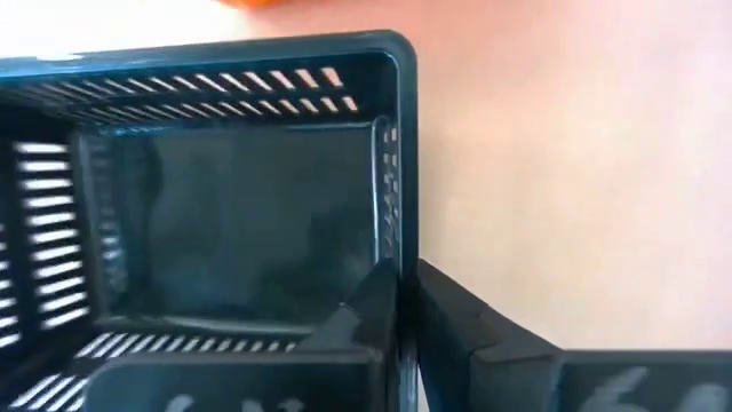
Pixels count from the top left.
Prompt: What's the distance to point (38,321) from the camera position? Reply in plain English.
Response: The estimated depth of point (38,321) from the camera is 15.0 centimeters.

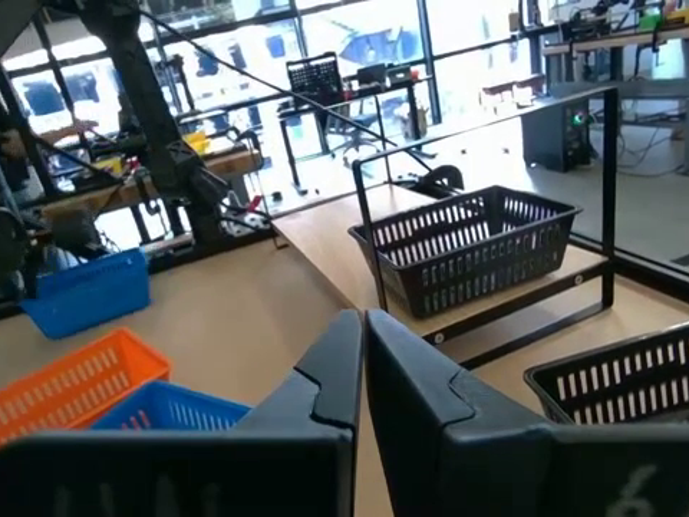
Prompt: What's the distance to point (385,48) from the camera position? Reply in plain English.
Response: The estimated depth of point (385,48) from the camera is 334.2 centimeters.

